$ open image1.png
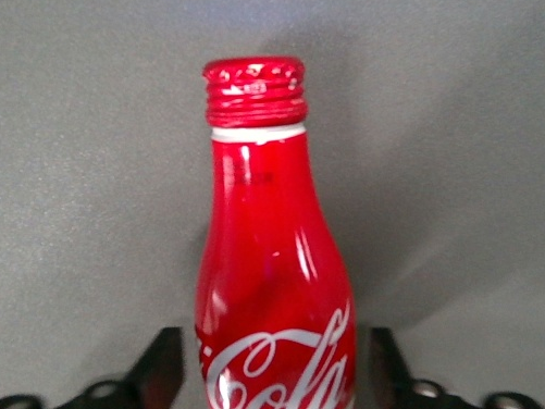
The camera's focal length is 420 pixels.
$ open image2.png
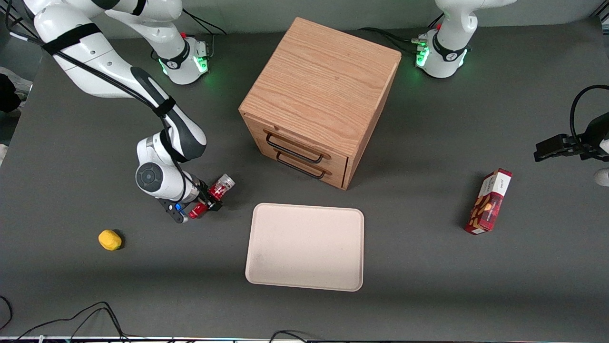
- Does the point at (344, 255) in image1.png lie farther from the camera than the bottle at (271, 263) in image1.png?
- Yes.
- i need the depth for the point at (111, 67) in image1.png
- 14.2 cm, roughly.
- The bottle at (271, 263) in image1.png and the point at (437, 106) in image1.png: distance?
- Just about 8.4 cm.
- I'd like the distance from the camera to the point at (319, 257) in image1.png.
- It's 11.1 cm away.
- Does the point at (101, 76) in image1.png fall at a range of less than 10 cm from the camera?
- No.
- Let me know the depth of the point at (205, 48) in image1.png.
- The point at (205, 48) in image1.png sits about 13.9 cm away.
